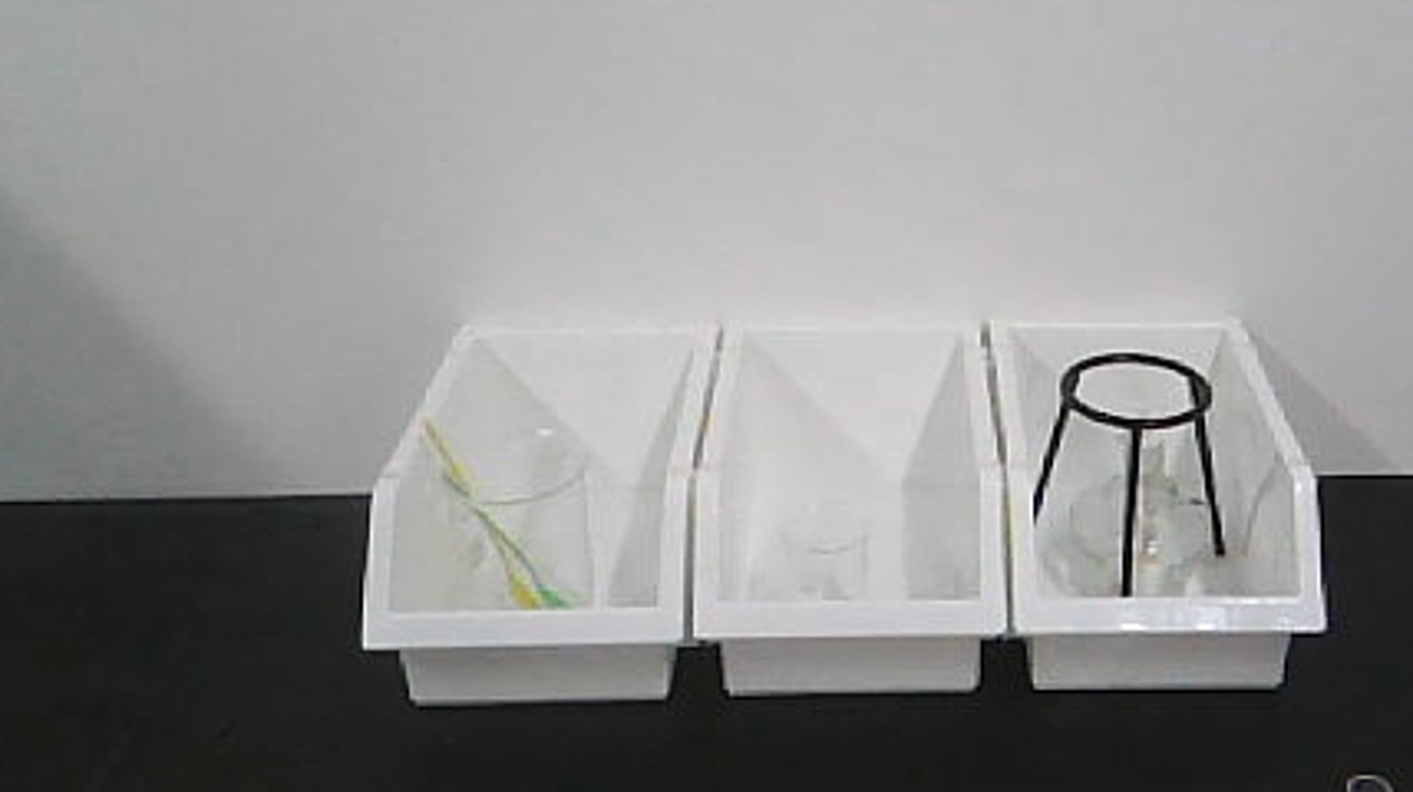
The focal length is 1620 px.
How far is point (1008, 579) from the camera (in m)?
0.805
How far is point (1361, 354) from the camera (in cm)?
99.7
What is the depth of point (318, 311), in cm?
96.7
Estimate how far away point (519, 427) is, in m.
0.981
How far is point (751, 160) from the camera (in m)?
0.938
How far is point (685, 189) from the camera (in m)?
0.941
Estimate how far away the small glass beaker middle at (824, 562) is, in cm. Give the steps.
Opposite edges: (780, 562), (869, 562)
True size ~ 5.2 cm
Apparent size = 869 - 780 = 89 px
Depth = focal length * true size / apparent size = 1620 * 5.2 / 89 = 94.7 cm
